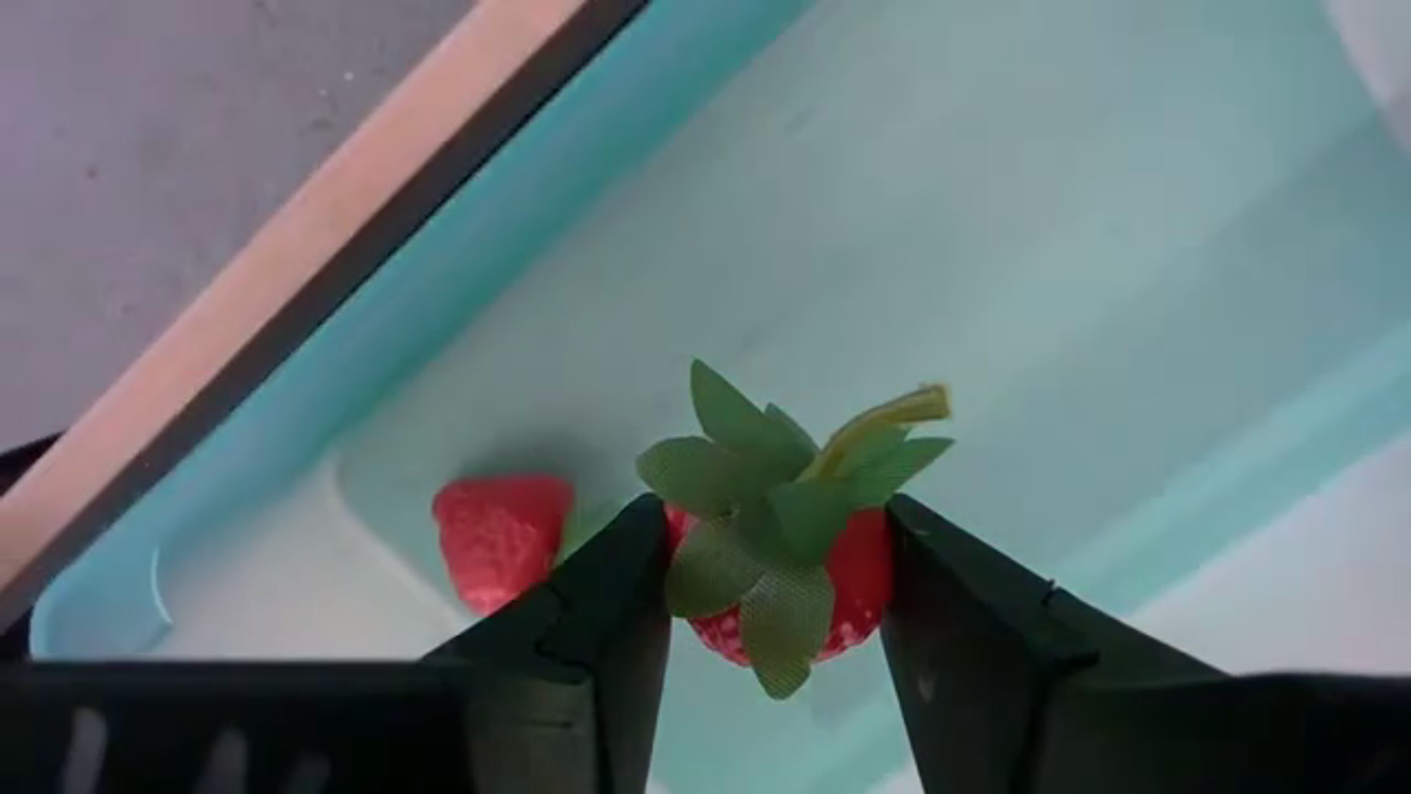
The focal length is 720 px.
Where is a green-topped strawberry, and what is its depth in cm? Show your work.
Position in the image: (781, 561)
Edge pixels: (639, 458), (888, 553)
Apparent size = √((888 − 639)² + (553 − 458)²) = 267 px
Actual size ≈ 3.6 cm
Distance = focal length × actual size ÷ apparent size = 720 × 3.6 ÷ 267 = 9.7 cm
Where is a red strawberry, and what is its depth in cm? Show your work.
Position in the image: (501, 514)
Edge pixels: (442, 545), (558, 545)
Apparent size = 558 − 442 = 116 px
Actual size ≈ 2.5 cm
Distance = focal length × actual size ÷ apparent size = 720 × 2.5 ÷ 116 = 15.5 cm
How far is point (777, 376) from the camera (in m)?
0.16
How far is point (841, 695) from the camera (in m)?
0.19
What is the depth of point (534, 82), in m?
0.14
